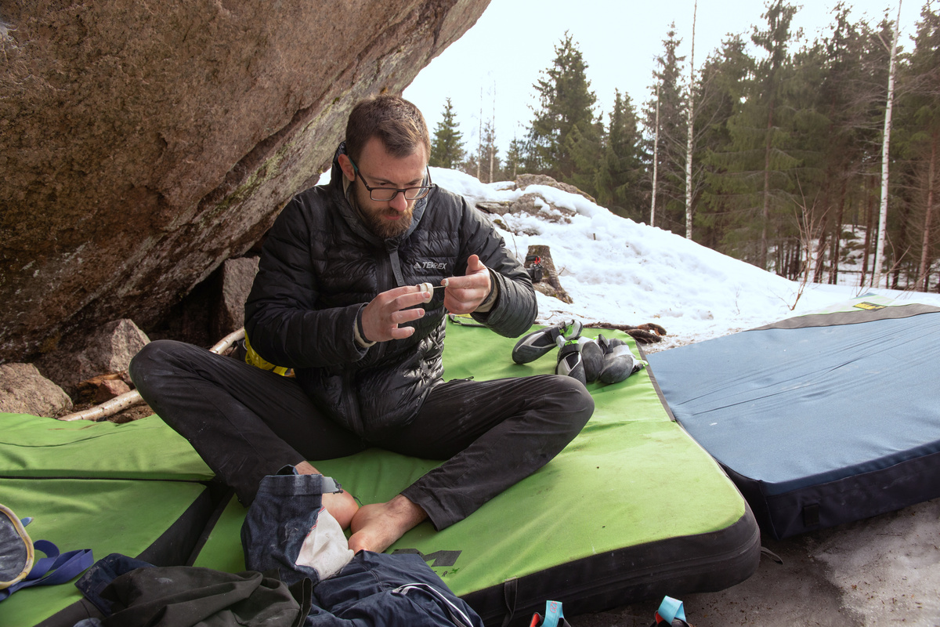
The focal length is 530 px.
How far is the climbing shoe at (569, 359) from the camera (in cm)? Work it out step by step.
Edge pixels: (575, 339), (575, 378)
Real span across the view ≈ 21.0 cm
Span in the image = 378 - 339 = 39 px
Distance from the camera = focal length · real span / span in the image = 530 · 21.0 / 39 = 285.4 cm
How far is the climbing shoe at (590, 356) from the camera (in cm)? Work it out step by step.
Edge pixels: (582, 336), (592, 382)
Real span across the view ≈ 25.7 cm
Span in the image = √((592 - 582)² + (382 - 336)²) = 47 px
Distance from the camera = focal length · real span / span in the image = 530 · 25.7 / 47 = 289.8 cm
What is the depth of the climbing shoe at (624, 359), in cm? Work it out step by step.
Edge pixels: (616, 338), (616, 382)
Real span across the view ≈ 24.0 cm
Span in the image = 382 - 338 = 44 px
Distance from the camera = focal length · real span / span in the image = 530 · 24.0 / 44 = 289.1 cm
